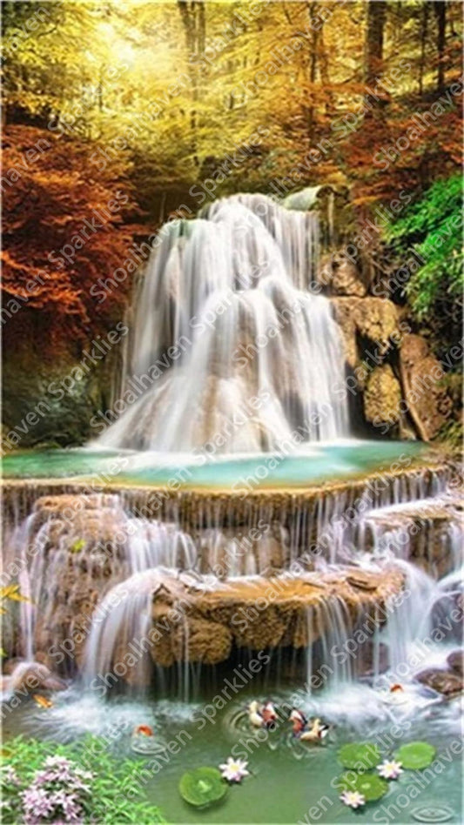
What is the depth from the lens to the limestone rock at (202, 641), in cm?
429.3
